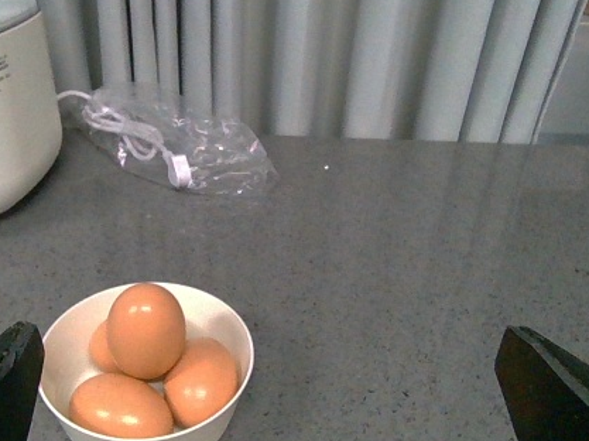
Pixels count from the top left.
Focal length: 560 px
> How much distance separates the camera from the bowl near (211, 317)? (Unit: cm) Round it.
Close to 35 cm.
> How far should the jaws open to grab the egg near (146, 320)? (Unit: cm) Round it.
Looks like 4 cm.
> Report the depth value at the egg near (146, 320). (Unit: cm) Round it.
30 cm.
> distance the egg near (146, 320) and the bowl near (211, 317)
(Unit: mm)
Straight line: 66 mm.
